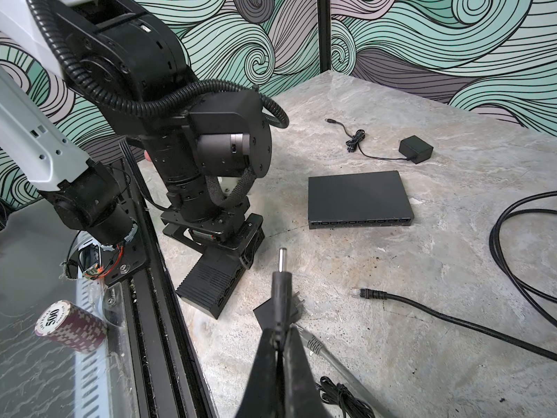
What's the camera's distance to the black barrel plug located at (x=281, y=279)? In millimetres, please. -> around 92 mm
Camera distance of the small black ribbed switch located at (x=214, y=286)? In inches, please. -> around 12 in
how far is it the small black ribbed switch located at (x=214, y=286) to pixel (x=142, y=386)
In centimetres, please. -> around 14 cm
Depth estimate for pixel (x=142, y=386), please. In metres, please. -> around 0.29 m
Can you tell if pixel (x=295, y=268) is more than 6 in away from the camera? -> yes
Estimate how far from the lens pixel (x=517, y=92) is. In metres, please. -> around 0.48 m
